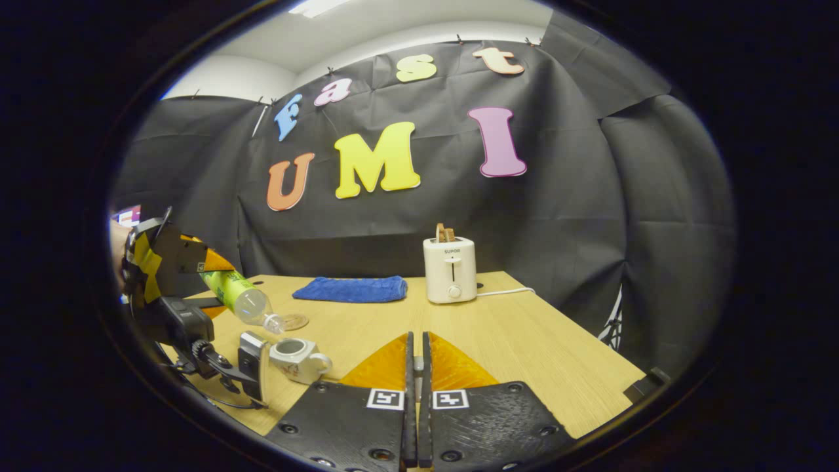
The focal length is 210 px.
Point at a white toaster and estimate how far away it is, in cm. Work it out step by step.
Pixel: (449, 256)
Opposite edges: (425, 271), (475, 268)
Apparent size = sqrt((475 - 425)**2 + (271 - 268)**2) = 50 px
Real size ~ 12.1 cm
Depth = focal length * real size / apparent size = 210 * 12.1 / 50 = 50.8 cm
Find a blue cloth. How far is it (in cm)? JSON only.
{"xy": [356, 290], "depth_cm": 58.8}
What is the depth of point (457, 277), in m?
0.48
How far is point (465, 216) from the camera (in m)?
0.69
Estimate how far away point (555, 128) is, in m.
0.53
